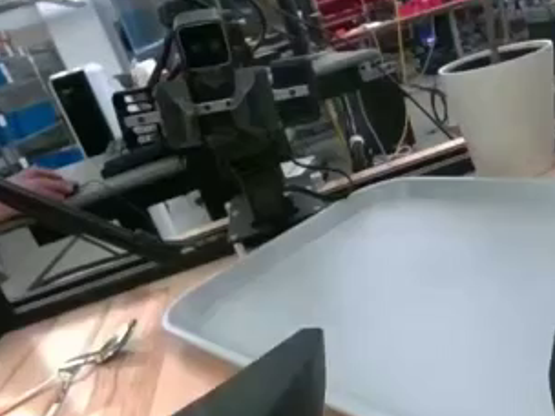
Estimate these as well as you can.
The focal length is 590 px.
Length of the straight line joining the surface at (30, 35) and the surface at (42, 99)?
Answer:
Just about 65.7 centimeters.
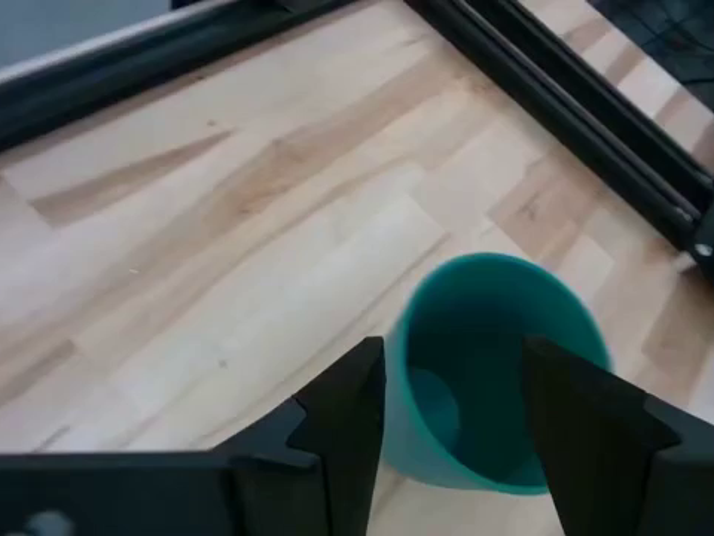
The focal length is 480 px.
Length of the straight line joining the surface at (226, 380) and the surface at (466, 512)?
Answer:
Just about 12.9 centimeters.
